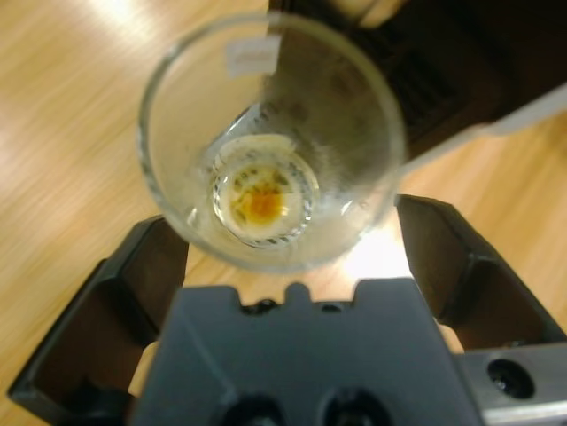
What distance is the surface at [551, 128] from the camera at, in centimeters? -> approximately 23.2 cm
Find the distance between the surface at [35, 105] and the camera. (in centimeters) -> approximately 15.9 cm
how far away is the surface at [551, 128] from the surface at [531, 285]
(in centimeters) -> approximately 14.6 cm
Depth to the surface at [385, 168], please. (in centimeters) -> approximately 8.6 cm
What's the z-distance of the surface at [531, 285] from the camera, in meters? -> approximately 0.209 m
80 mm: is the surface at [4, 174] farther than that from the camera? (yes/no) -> yes
